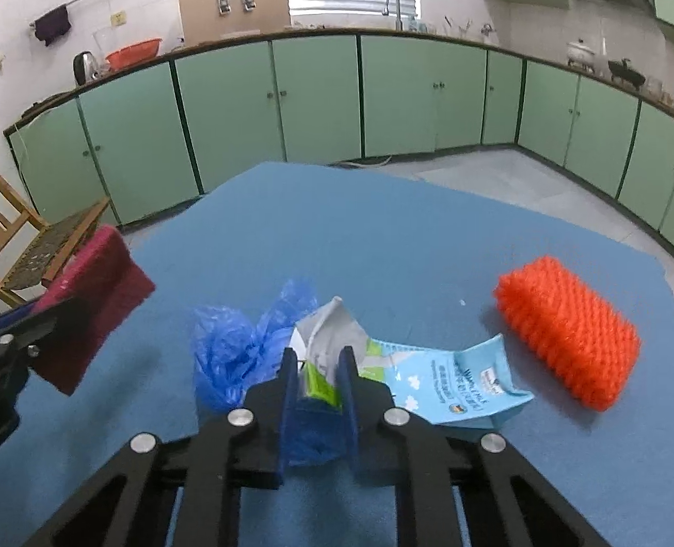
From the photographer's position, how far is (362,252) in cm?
26.3

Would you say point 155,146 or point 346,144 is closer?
point 155,146

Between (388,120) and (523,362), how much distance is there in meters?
1.621

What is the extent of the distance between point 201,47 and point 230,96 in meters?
0.274

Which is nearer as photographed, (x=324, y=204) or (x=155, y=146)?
(x=324, y=204)

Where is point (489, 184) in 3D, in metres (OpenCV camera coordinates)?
(0.817, -0.474, 1.506)

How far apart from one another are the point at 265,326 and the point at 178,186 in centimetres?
141.6

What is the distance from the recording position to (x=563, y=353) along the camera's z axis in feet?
0.479

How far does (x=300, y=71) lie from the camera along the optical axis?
47.95 inches

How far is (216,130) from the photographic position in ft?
4.057

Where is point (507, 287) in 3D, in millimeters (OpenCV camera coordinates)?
(109, 9, 181)

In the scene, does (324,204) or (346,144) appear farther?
(346,144)

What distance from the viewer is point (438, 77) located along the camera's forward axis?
1.452m

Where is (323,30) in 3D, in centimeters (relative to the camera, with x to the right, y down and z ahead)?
(-4.2, -110.1, 112.2)

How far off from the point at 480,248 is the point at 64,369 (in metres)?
0.308

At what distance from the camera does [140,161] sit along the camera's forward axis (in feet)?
3.749

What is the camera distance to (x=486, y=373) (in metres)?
0.142

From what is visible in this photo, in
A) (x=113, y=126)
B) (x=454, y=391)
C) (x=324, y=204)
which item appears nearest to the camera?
(x=454, y=391)

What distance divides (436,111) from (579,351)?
1804 millimetres

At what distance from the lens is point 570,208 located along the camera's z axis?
4.400 feet

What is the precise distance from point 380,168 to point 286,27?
92.1 centimetres

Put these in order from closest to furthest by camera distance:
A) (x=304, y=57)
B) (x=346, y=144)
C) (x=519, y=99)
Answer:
(x=304, y=57) → (x=346, y=144) → (x=519, y=99)

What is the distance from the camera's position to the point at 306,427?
120 mm
